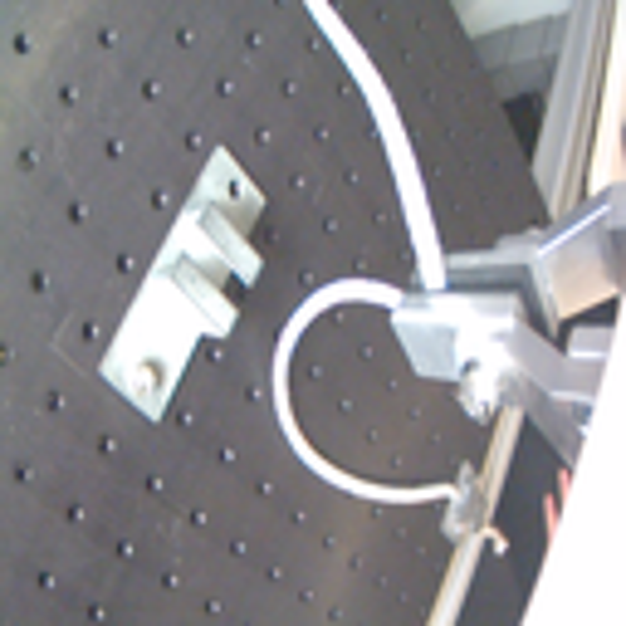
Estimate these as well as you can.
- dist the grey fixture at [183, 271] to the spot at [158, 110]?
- 57 mm
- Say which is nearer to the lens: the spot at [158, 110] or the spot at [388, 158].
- the spot at [158, 110]
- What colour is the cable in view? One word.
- White
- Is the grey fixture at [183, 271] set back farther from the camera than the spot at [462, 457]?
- no
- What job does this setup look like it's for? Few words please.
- Possibly cable routing or clipping
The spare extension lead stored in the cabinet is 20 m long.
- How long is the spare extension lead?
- 20 m
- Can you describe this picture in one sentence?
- A pale metal part with two upright tabs sits on a dark surface dotted with holes, next to a looped white cable running into silvery metal hardware on the right.
